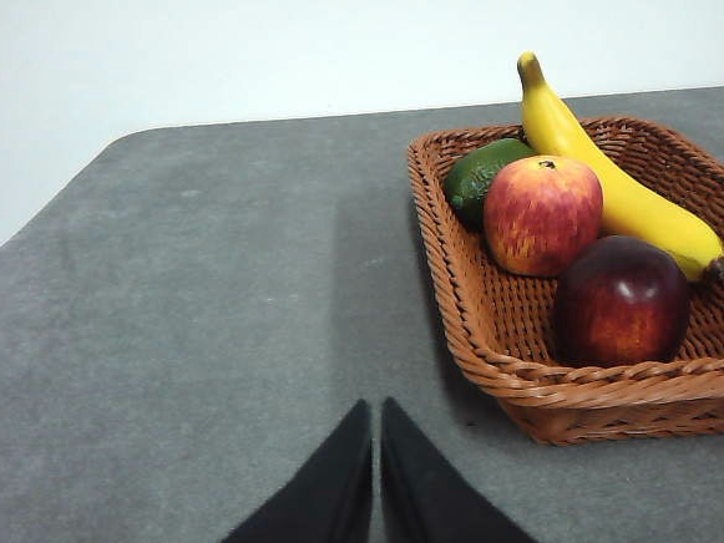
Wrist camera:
Please tell me the depth of the surface at (x=507, y=456) as seen from the camera. Round it. Tell me briefly.
Roughly 25 centimetres from the viewpoint.
Estimate the distance that separates the surface at (x=67, y=120) and the surface at (x=91, y=350). Round it. Tell me briefly.
I get 47 centimetres.
Who is nearer to the camera, the surface at (x=709, y=194) or the surface at (x=67, y=120)? Tell me briefly.
Should be the surface at (x=709, y=194).
Which of the two, the surface at (x=312, y=5) or the surface at (x=91, y=350), is further from the camera? Tell me briefly.
The surface at (x=312, y=5) is the farther one.
How far is the surface at (x=312, y=5) located from the surface at (x=160, y=466)? Round it. Tell me briefly.
Just about 53 centimetres.
